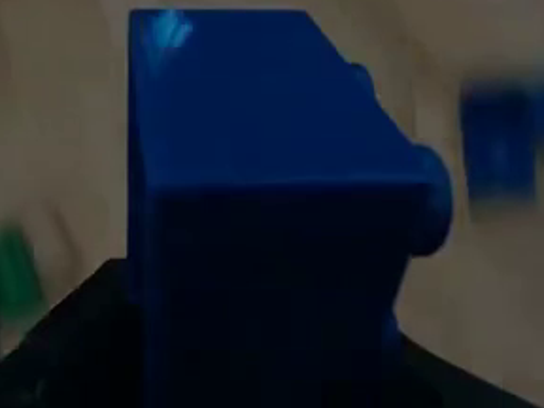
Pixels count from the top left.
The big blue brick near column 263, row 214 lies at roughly 6.3cm from the camera.
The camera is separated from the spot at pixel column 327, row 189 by 6.3cm.
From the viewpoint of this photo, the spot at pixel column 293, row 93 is 7.8cm away.
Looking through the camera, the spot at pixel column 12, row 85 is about 49.2cm away.
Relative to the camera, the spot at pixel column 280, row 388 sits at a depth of 7.4cm.
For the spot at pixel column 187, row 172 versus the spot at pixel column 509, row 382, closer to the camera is the spot at pixel column 187, row 172.
